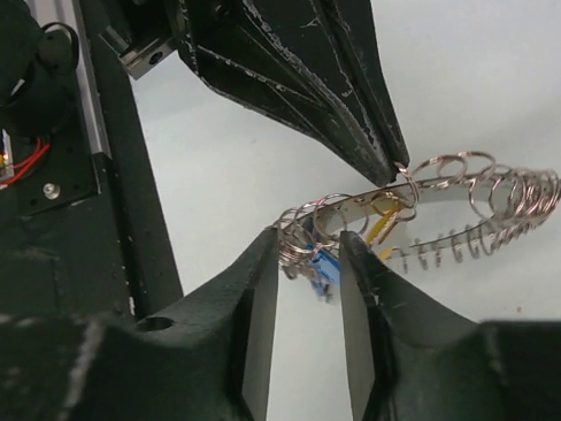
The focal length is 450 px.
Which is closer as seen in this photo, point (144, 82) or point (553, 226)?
point (553, 226)

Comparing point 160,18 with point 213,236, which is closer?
point 160,18

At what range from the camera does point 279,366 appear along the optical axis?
35.4cm

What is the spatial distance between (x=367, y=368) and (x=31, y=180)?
424 millimetres

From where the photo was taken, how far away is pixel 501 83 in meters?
0.40

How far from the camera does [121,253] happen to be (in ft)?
1.29

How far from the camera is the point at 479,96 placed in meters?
0.40

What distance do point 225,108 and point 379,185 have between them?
29.3 centimetres

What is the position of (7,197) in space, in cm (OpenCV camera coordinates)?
(-24.9, -1.3, 42.5)

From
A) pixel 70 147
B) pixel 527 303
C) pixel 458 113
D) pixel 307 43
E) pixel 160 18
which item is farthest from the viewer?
pixel 70 147

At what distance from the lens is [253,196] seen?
399 millimetres

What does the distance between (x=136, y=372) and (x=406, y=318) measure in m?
0.05

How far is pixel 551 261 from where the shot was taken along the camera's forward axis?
1.144 feet

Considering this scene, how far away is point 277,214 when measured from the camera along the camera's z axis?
39.1cm

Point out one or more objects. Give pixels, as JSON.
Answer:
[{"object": "keyring", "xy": [353, 199]}, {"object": "blue key", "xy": [325, 268]}]

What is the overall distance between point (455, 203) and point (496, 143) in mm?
70

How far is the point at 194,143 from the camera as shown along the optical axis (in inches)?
16.67

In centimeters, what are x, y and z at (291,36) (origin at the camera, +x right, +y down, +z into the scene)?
(0.3, -4.6, 11.7)
